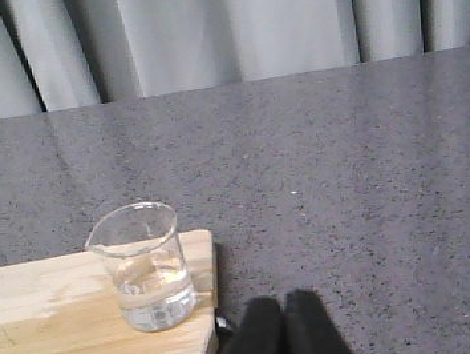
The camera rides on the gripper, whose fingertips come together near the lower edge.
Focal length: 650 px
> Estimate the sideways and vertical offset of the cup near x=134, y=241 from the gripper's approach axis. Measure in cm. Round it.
9 cm to the left, 10 cm down
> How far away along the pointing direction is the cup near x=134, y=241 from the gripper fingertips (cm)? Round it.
24 cm
